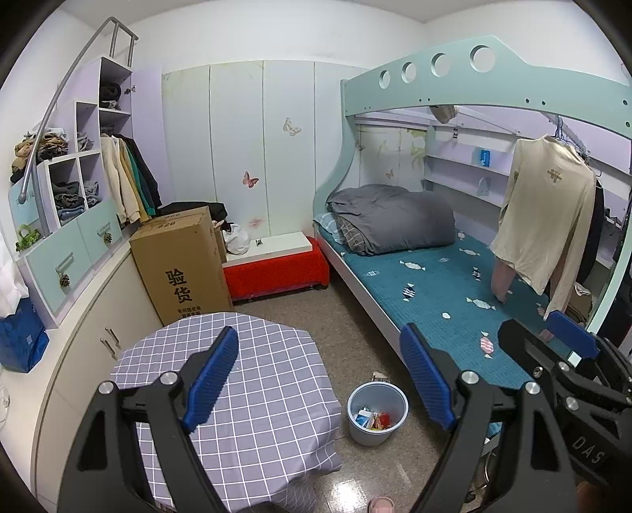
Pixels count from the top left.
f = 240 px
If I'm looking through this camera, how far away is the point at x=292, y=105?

~152.4 centimetres

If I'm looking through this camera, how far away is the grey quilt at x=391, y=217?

~149.4 centimetres

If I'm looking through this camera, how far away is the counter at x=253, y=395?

~44.4 centimetres

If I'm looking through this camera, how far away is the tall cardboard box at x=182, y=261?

~112.2 centimetres

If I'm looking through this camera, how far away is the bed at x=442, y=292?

~115.0 centimetres

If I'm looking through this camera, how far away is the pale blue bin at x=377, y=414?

~94.5 centimetres

